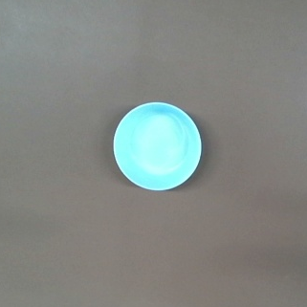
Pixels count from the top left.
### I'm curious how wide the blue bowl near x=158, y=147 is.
About 12.2 centimetres across.

